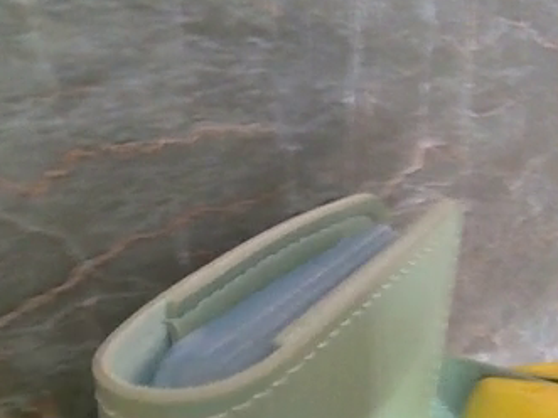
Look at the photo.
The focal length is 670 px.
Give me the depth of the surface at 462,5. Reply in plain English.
Roughly 13.8 cm from the viewpoint.
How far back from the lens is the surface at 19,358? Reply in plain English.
Roughly 9.2 cm from the viewpoint.
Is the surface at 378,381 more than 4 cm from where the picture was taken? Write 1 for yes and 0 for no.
1
